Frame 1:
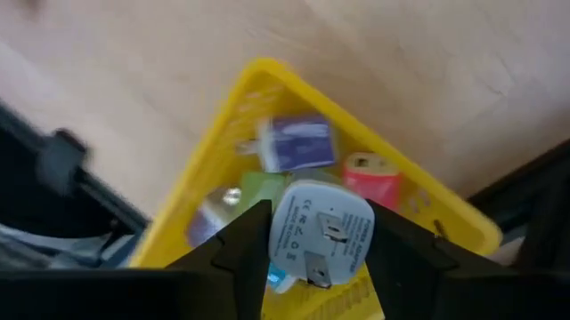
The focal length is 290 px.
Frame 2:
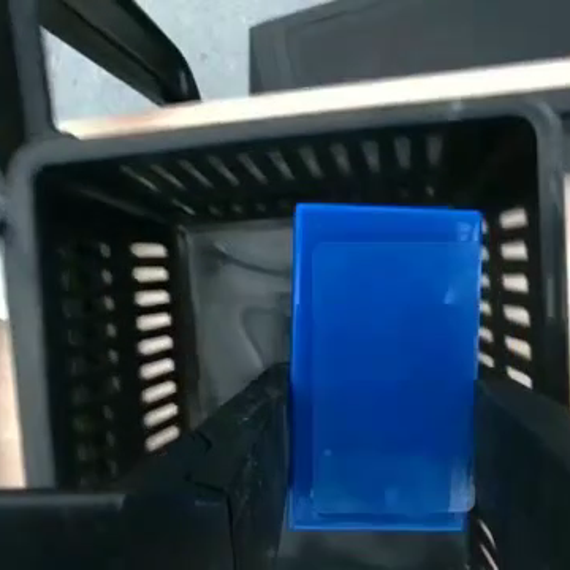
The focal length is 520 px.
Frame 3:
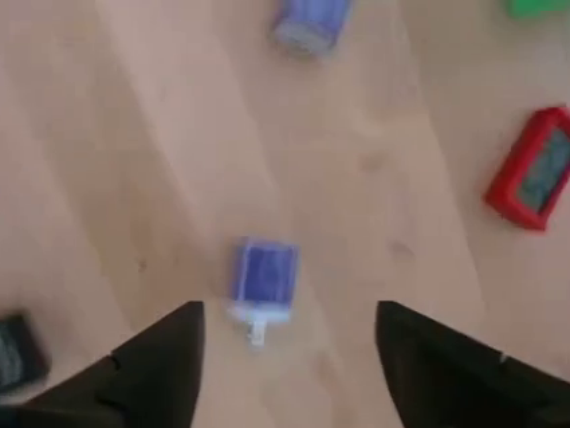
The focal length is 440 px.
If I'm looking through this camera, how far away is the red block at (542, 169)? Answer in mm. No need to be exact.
249 mm
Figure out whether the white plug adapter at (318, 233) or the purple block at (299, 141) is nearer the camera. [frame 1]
the white plug adapter
